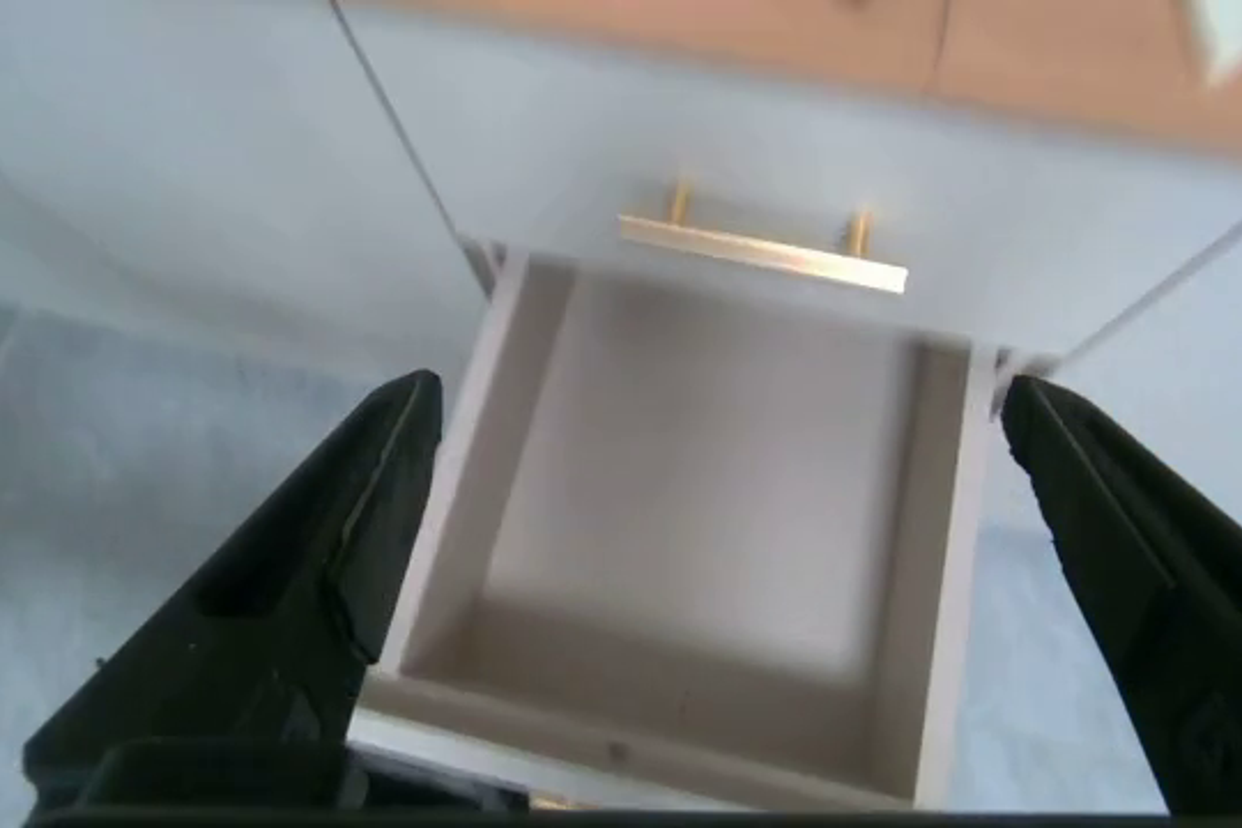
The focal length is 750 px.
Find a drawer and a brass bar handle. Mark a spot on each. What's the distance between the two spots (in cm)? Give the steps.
Drawer: pixel (1036, 221), depth ≈ 32.5 cm
Brass bar handle: pixel (764, 254), depth ≈ 37.3 cm
Difference in the image plane ≈ 11.2 cm
Depth difference = 37.3 - 32.5 = 4.8 cm
Total distance = √(difference in the image plane² + depth difference²) = √(11.2² + 4.8²) = 12.2 cm
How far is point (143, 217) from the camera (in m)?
0.503
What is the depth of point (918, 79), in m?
0.251
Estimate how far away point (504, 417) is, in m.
0.538
